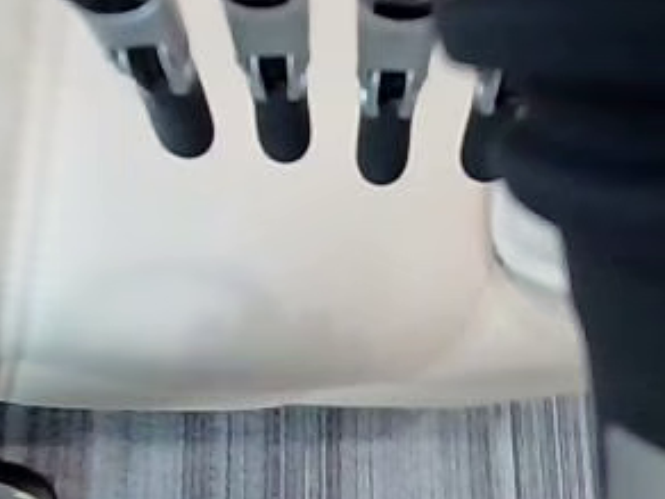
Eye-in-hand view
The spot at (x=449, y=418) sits 0.69 m from the camera.
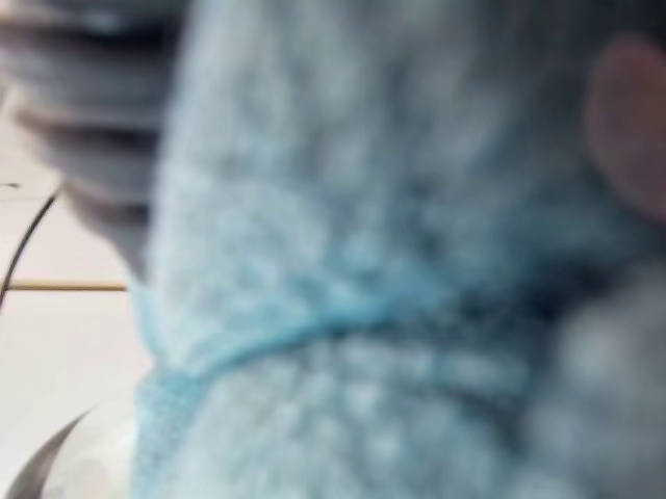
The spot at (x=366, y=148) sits 0.05 m from the camera.
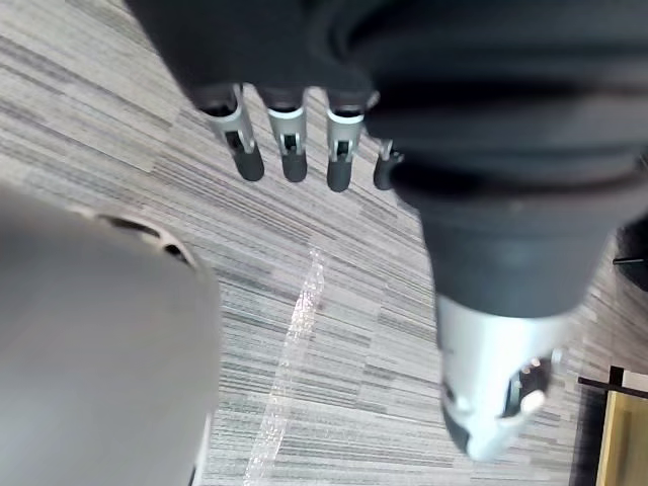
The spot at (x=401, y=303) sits 0.62 m from the camera.
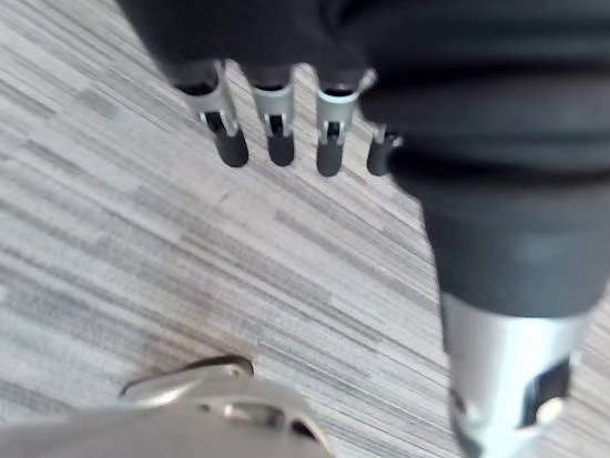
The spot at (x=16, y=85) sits 0.50 m from the camera.
